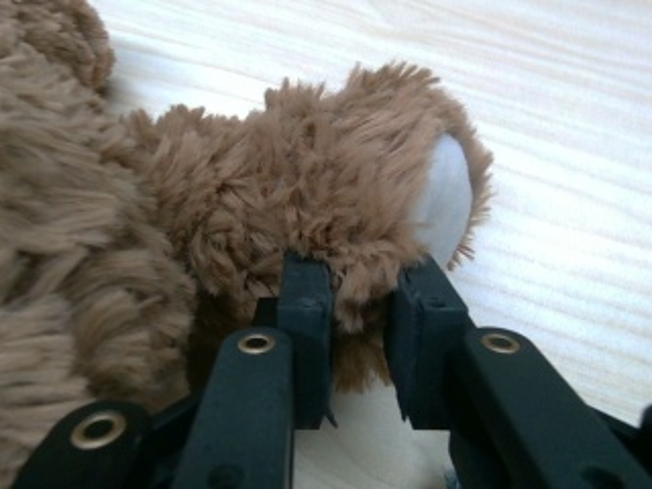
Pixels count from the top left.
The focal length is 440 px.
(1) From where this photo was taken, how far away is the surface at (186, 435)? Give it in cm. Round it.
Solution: approx. 6 centimetres
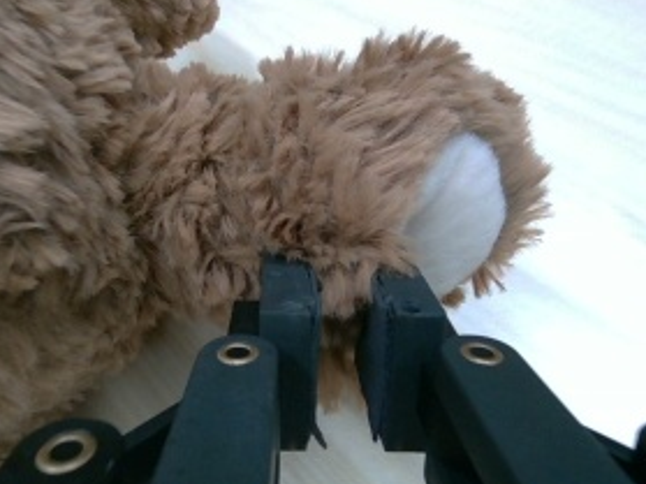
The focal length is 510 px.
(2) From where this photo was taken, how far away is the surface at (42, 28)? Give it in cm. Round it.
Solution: approx. 8 centimetres
